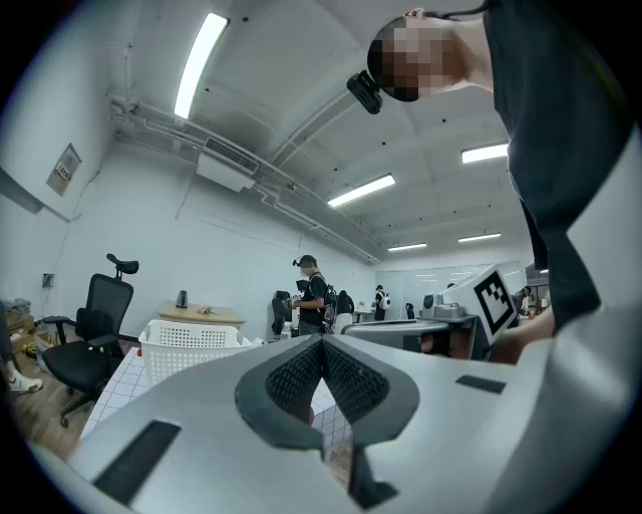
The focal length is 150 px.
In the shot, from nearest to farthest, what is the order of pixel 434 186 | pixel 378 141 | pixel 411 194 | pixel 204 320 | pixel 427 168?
pixel 204 320 < pixel 378 141 < pixel 427 168 < pixel 434 186 < pixel 411 194

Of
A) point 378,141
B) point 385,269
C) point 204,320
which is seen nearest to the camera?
point 204,320

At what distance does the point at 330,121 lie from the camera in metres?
1.715

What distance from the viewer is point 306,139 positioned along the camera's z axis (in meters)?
2.053

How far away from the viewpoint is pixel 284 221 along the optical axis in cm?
348.4

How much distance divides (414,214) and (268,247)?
4191 mm

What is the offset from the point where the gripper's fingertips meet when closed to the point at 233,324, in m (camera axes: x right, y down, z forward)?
(-1.035, 0.728, 1.460)

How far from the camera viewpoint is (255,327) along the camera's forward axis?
2.716 meters

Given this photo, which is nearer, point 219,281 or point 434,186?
point 219,281

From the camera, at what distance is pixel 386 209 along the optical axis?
4.057m

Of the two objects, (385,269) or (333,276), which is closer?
(333,276)

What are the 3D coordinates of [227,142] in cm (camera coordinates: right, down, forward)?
(-125.9, -157.8, 156.6)

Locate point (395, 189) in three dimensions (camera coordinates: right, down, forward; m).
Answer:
(1.783, -1.647, 3.209)

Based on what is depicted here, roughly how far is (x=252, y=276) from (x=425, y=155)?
4.017 metres

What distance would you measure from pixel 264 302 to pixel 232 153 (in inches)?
106.39

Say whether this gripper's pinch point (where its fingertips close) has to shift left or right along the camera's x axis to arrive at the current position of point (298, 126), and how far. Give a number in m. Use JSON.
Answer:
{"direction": "left", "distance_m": 0.325}

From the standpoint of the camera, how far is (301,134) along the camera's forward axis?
6.624 ft

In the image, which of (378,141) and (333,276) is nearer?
(378,141)

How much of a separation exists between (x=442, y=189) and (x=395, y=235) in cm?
256.9

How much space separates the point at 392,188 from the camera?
10.505 feet

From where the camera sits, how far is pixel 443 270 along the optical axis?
171.12 inches

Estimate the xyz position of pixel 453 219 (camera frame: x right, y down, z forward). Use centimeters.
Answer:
(403.1, -118.9, 365.7)

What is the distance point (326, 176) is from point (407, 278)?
4.470 m

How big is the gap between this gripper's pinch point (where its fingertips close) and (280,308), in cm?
311.4

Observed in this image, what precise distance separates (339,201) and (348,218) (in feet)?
2.763

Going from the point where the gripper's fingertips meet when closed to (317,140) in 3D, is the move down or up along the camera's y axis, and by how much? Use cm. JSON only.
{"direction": "up", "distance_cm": 208.7}

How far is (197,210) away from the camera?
7.047ft
